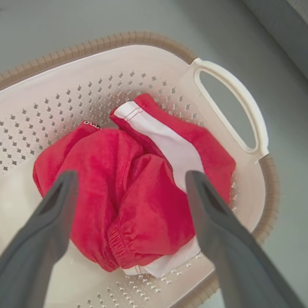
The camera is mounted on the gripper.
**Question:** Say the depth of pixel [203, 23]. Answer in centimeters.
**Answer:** It's 49.6 cm away.

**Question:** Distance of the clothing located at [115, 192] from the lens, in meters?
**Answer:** Approximately 0.288 m.

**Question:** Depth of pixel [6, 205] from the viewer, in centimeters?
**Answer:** Roughly 32.6 cm from the viewpoint.

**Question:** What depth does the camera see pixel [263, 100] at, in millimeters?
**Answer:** 476 mm.

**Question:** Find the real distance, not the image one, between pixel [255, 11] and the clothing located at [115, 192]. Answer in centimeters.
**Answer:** Around 39.0 cm.

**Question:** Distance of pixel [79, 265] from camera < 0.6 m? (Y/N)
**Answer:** Y

